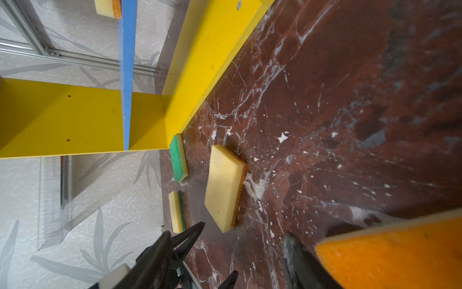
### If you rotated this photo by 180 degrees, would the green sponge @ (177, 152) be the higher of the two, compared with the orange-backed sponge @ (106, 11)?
yes

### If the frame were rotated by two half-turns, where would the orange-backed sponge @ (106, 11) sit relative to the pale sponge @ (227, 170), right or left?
left

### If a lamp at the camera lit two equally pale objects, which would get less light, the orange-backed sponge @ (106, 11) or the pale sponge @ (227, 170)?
the pale sponge

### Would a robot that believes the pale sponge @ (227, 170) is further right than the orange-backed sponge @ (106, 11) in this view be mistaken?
no

